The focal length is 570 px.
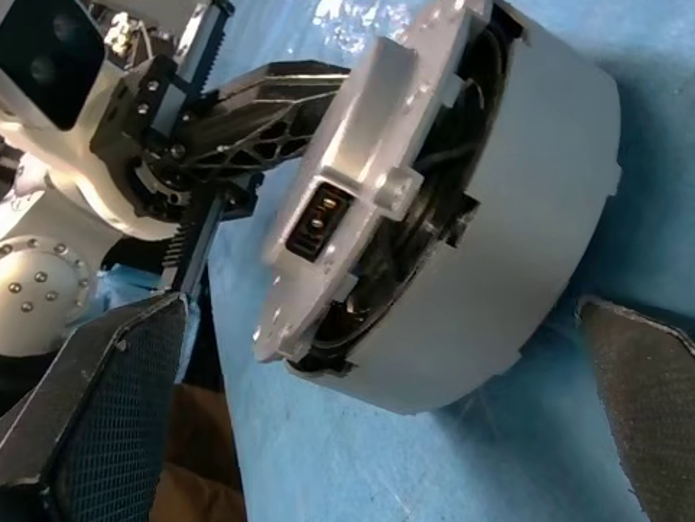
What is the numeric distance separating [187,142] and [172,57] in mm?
32

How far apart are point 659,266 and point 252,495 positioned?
0.622 feet

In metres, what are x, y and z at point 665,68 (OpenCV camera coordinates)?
(0.060, -0.036, 0.109)

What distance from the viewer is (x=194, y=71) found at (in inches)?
7.59

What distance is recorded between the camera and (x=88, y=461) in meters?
0.06

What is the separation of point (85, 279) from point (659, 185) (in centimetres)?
23.2

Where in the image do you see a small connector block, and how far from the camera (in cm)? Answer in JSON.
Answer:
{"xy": [331, 216], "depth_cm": 10.0}

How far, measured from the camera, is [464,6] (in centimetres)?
9.4

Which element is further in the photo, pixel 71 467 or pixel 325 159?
pixel 325 159

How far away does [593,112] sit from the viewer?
9.3cm

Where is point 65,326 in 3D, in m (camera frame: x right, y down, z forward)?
(-0.133, 0.031, 0.262)

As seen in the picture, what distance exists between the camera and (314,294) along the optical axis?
0.320 feet

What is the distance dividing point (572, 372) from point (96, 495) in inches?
3.56

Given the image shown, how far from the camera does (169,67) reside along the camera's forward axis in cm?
18.6

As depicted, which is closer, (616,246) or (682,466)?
(682,466)

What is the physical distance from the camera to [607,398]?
0.09m

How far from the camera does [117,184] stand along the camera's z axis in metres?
0.20

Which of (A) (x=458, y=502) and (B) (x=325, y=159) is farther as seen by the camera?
(A) (x=458, y=502)
